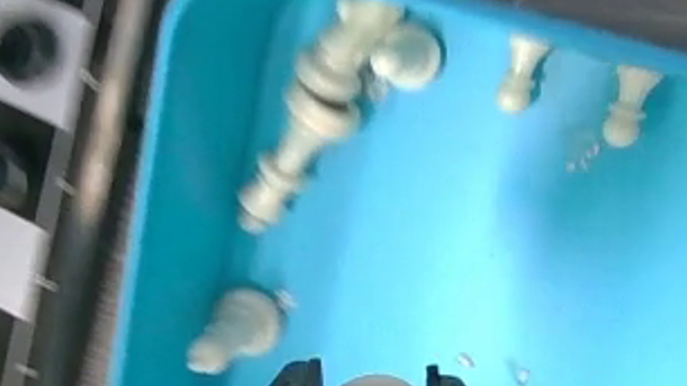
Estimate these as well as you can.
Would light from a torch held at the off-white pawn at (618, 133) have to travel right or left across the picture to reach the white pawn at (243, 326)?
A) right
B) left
B) left

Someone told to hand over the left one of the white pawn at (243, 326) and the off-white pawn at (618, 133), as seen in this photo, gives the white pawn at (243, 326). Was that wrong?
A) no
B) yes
A) no

